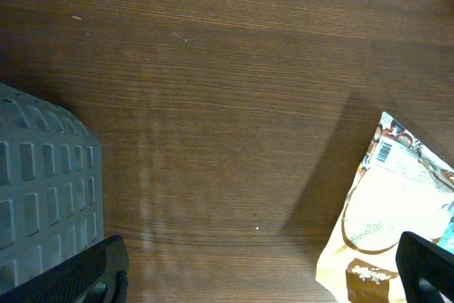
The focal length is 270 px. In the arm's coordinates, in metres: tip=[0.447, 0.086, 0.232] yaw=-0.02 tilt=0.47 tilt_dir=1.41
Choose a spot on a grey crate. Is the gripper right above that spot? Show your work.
Grey crate: at (47, 147)
Spot straight below the gripper: (249, 180)
Error right in the image ≈ -0.163 m
Error up in the image ≈ 0.036 m
Image right, in the arm's axes = (cos(yaw), sin(yaw)) = (cos(-0.02), sin(-0.02)) = (1.000, -0.020)
Image up, in the arm's axes = (-sin(yaw), cos(yaw)) = (0.020, 1.000)
Move = error right × image right + error up × image up = -0.163 × (1.000, -0.020) + 0.036 × (0.020, 1.000) = (-0.162, 0.039) m
Goal = tip + move = (0.447, 0.086) + (-0.162, 0.039) = (0.285, 0.125) m
Distance to move = √((-0.162)² + 0.039²) = 0.167 m
Lined up (within 0.02 m)? 0.167 ≥ 0.02, so no
